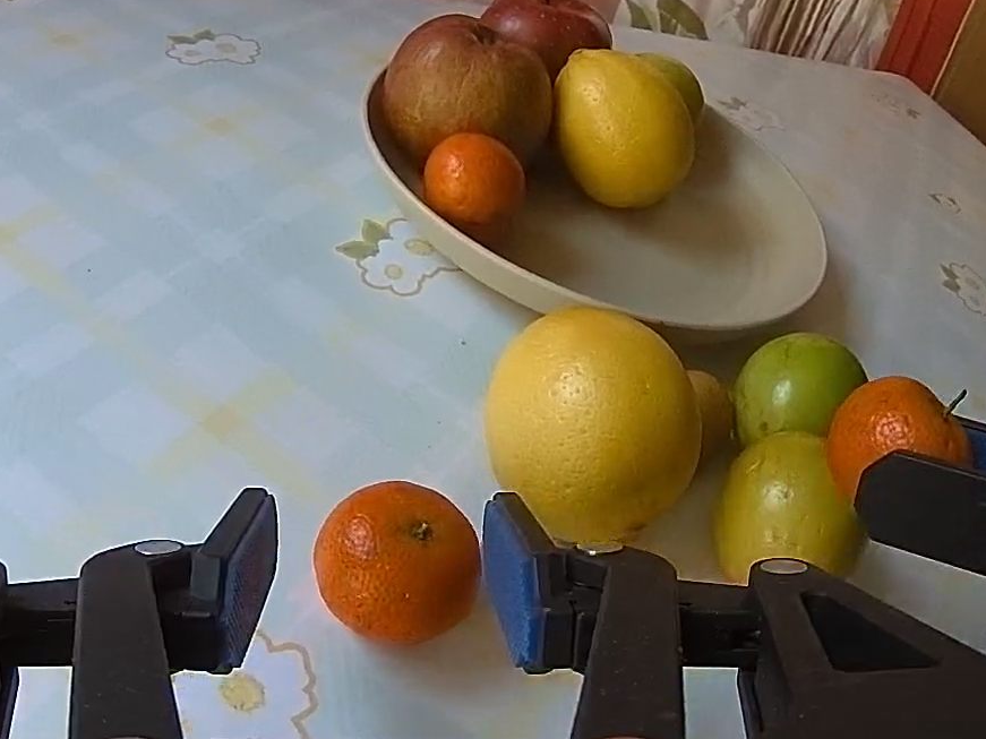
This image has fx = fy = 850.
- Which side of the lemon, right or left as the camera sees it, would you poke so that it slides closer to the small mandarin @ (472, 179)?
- Right
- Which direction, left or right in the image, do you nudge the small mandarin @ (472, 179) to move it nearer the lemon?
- Right
